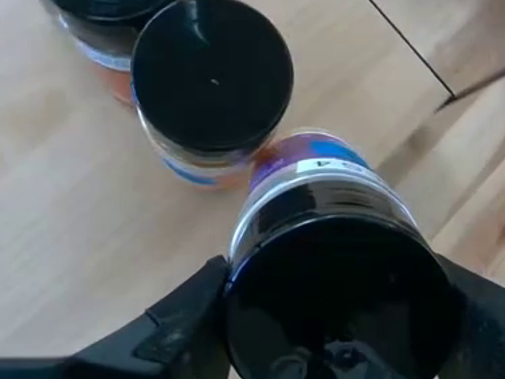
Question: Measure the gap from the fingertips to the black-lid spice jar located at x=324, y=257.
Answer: 0.029 m

